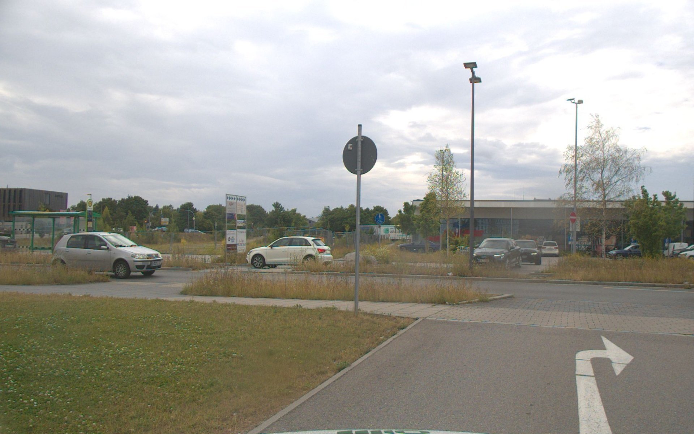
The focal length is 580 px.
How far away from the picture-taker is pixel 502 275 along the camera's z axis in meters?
19.7

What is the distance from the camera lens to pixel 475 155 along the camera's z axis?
68.5ft

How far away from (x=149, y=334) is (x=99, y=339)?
0.61 metres

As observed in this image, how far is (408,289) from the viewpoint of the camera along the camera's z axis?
44.9 feet

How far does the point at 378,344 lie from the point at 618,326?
4.20 meters

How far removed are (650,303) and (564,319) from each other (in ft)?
17.2

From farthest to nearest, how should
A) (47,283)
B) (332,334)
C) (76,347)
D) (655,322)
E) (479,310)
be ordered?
(47,283) → (479,310) → (655,322) → (332,334) → (76,347)

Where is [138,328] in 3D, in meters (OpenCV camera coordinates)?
(-2.87, 1.46, 7.80)

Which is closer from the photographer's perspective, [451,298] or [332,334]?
[332,334]

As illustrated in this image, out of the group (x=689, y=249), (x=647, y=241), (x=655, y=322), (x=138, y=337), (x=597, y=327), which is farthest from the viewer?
(x=647, y=241)

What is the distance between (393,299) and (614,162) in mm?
23935

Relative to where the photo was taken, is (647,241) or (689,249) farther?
(647,241)

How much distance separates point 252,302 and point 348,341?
14.1 ft

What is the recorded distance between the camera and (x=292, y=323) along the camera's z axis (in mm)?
8659

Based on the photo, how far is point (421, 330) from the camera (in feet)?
26.9

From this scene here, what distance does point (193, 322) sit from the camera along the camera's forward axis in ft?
27.3

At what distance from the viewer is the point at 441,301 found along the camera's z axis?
1230 cm

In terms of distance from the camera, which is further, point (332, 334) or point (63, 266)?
point (63, 266)

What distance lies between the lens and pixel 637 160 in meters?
31.3

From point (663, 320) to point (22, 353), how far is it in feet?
31.8

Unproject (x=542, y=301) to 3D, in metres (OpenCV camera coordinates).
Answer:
(4.35, 1.93, 13.41)

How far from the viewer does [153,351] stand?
256 inches

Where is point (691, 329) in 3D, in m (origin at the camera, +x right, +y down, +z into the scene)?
(5.16, 1.68, 8.89)
